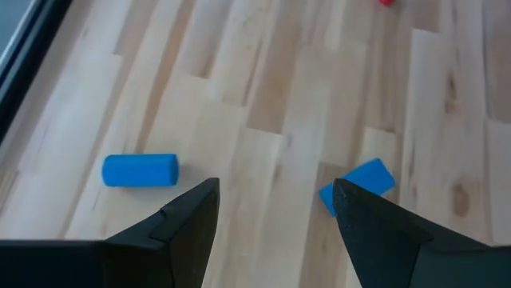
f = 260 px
**Question:** If someone meant to list the blue block at 371,176 and the blue cylinder at 132,170 from left to right but mistakenly went right to left, which would they name first, the blue block at 371,176 or the blue cylinder at 132,170?
1. the blue block
2. the blue cylinder
**Answer:** 1

**Question:** After turning the image 90 degrees clockwise, is the blue block at 371,176 above or below the blue cylinder at 132,170?
1. above
2. below
**Answer:** 2

